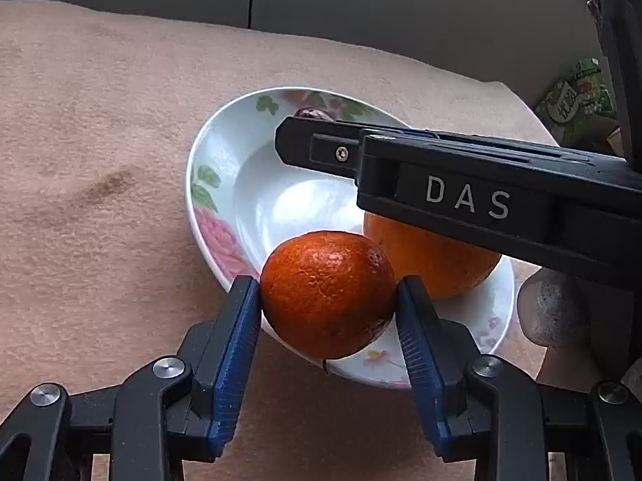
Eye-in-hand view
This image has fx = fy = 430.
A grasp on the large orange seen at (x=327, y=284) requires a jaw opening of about 4 cm.
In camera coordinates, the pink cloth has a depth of 20 cm.
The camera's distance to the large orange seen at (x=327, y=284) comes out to 11 cm.
